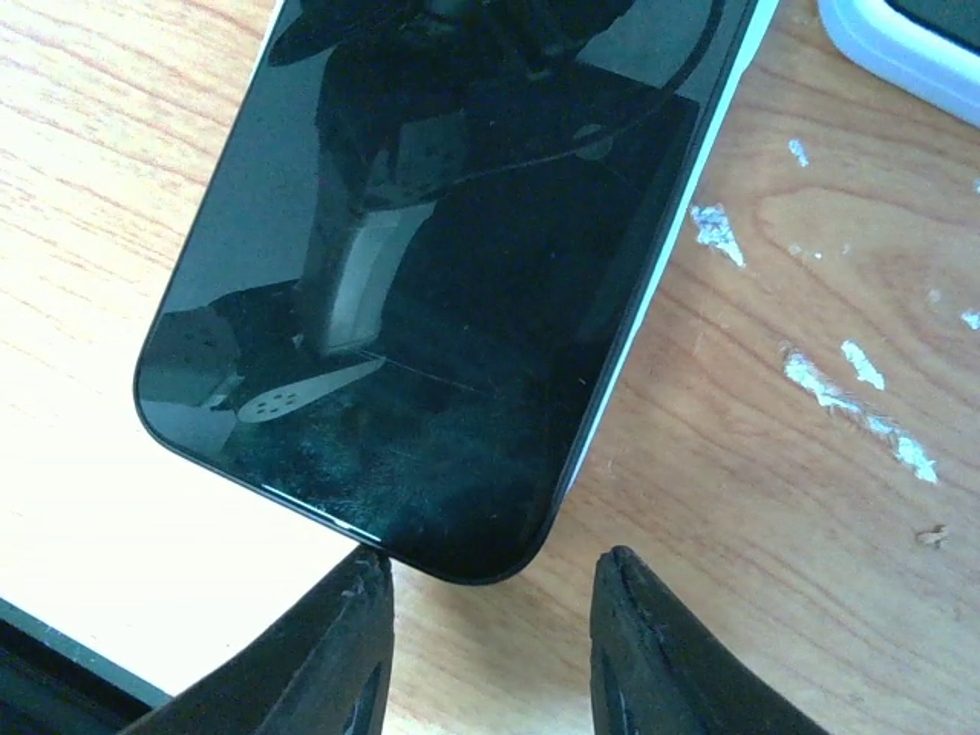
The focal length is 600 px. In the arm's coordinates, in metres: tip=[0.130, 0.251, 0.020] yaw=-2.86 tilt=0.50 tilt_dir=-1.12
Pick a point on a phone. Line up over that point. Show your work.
Phone: at (420, 268)
Going straight down, the gripper lands at: (498, 568)
Offset right in the image ≈ -0.012 m
Offset up in the image ≈ 0.048 m
Image right, in the arm's axes = (cos(yaw), sin(yaw)) = (cos(-2.86), sin(-2.86)) = (-0.961, -0.278)
Image up, in the arm's axes = (-sin(yaw), cos(yaw)) = (0.278, -0.961)
Move = offset right · image right + offset up · image up = -0.012 · (-0.961, -0.278) + 0.048 · (0.278, -0.961) = (0.025, -0.043) m
New position = tip + move = (0.130, 0.251) + (0.025, -0.043) = (0.155, 0.208) m
Distance to move = √(0.025² + (-0.043)²) = 0.050 m
Lined up already (within 0.02 m)? 0.050 ≥ 0.02, so no
